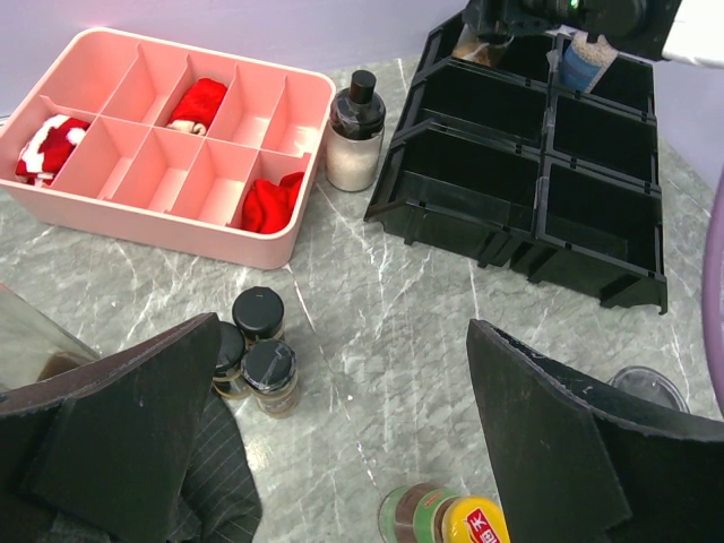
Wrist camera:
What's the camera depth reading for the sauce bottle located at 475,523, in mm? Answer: about 221 millimetres
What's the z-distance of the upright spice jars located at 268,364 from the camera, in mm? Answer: about 330 millimetres
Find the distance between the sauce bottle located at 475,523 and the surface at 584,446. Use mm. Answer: about 181 millimetres
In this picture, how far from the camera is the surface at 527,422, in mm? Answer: about 94 millimetres
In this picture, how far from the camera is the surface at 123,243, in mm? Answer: about 480 millimetres
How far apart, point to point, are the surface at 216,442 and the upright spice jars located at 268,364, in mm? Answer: about 115 millimetres
